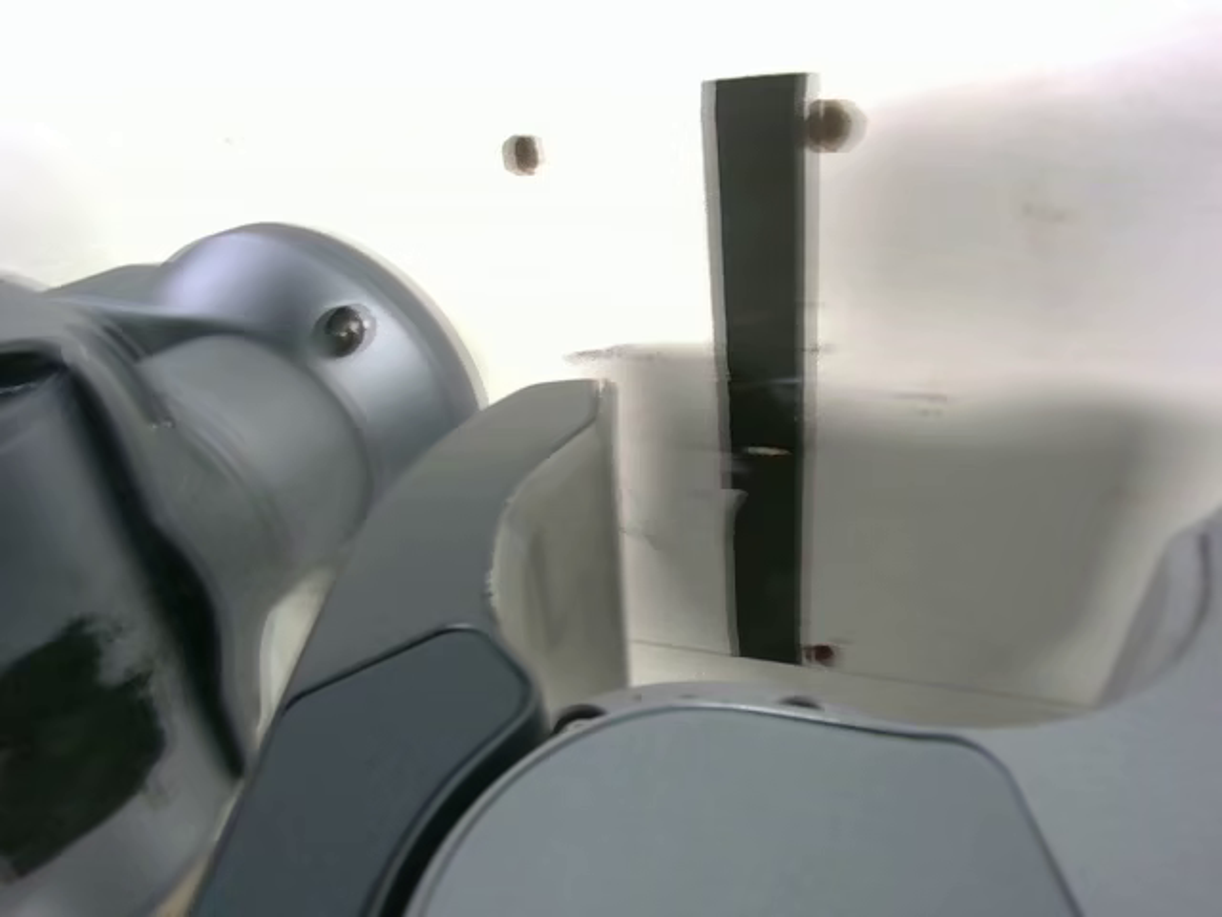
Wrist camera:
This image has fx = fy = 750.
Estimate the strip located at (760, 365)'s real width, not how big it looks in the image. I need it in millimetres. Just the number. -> 20
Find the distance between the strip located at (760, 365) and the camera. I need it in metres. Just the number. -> 0.170
